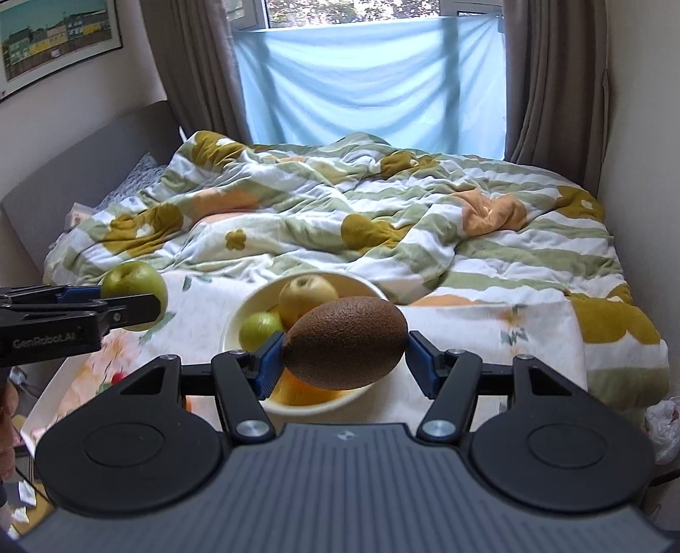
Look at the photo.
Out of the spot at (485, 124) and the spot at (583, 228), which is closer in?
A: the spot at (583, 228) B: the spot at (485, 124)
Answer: A: the spot at (583, 228)
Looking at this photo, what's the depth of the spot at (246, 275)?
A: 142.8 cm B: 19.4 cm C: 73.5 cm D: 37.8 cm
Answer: C: 73.5 cm
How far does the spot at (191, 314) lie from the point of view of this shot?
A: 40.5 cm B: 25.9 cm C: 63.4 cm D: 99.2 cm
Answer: A: 40.5 cm
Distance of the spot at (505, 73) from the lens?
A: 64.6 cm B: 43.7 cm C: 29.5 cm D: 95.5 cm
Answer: D: 95.5 cm
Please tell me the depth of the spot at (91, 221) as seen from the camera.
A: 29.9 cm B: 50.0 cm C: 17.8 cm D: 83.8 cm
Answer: D: 83.8 cm
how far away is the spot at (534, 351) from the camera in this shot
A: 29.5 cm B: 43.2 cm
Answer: A: 29.5 cm
